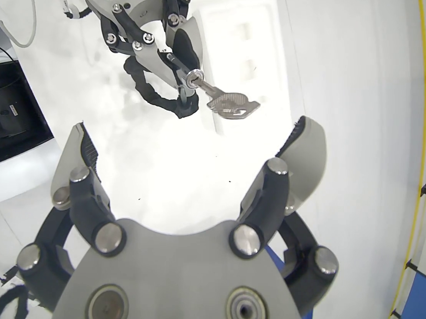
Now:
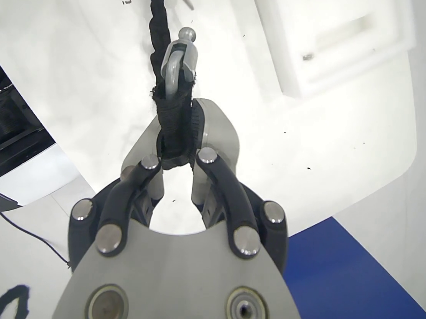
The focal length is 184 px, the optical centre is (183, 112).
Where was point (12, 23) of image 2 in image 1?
[49, 62]
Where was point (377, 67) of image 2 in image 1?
[272, 122]
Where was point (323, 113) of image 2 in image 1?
[240, 145]
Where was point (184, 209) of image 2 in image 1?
[145, 206]
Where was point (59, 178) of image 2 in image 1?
[23, 183]
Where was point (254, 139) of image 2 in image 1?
[197, 158]
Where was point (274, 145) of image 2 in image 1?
[210, 163]
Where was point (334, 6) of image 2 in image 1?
[247, 88]
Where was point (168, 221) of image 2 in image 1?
[132, 215]
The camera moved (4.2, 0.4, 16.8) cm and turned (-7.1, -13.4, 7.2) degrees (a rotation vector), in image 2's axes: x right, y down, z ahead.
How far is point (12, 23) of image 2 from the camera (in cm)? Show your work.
Match in image 1: (49, 62)
Lens distortion: too large to triangulate
Estimated depth ≈ 24.7 cm
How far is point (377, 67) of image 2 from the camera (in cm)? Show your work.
Match in image 1: (272, 122)
Lens distortion: too large to triangulate
Estimated depth ≈ 28.6 cm
